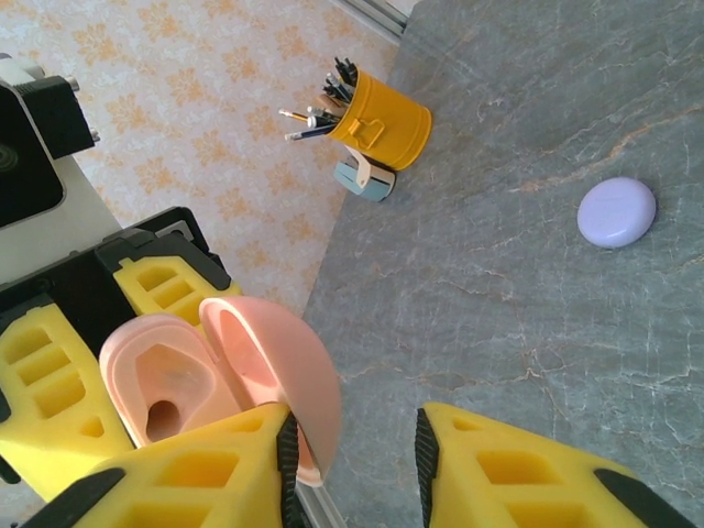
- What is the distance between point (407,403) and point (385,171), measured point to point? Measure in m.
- My estimate is 0.304 m.
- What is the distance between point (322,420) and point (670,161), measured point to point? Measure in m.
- My estimate is 0.310 m.
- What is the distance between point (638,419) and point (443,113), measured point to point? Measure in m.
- My estimate is 0.400 m.
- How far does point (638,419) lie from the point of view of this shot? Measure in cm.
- It's about 25.7 cm away.
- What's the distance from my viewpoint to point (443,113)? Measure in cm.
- Depth: 53.7 cm.
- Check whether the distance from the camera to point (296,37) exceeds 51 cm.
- yes
